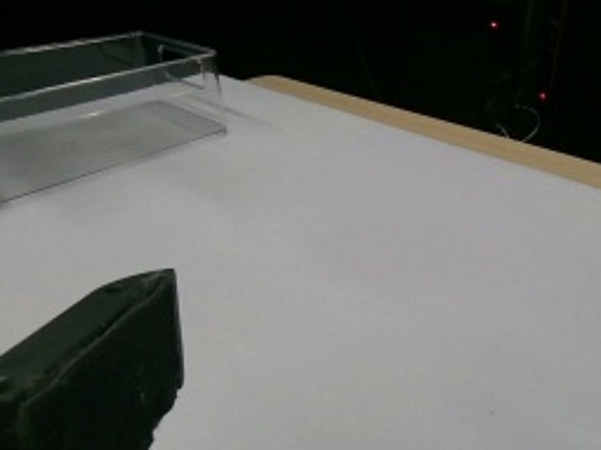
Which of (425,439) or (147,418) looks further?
(425,439)

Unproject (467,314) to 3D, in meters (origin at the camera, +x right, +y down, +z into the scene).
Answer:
(0.093, 0.050, 0.273)

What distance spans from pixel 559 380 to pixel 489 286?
76 millimetres

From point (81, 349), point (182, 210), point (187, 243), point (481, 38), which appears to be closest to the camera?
point (81, 349)

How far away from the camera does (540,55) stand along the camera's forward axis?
162.1 cm

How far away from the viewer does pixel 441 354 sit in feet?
0.818

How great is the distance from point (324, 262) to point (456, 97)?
4.539ft

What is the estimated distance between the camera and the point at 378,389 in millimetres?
236

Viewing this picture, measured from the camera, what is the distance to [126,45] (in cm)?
59.1

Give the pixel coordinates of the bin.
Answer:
(57,95)

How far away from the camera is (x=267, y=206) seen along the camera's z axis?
40.1 cm

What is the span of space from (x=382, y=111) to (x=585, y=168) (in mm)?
258

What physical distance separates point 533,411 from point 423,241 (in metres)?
0.146

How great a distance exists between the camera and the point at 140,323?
7.5 cm

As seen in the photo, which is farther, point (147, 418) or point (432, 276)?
point (432, 276)

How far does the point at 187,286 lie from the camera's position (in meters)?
0.320

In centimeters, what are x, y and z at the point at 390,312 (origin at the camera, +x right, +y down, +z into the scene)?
(5.0, 4.9, 28.2)

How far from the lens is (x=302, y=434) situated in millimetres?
219
